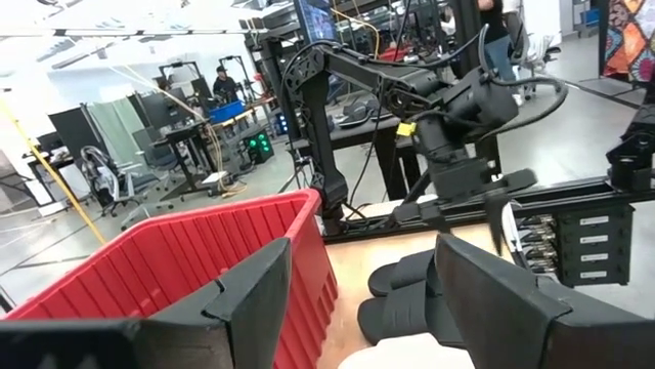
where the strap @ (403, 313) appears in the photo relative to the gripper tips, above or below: below
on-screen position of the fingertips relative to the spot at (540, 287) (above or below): above
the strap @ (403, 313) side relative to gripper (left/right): right
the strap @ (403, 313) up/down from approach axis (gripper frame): down: 0.267 m
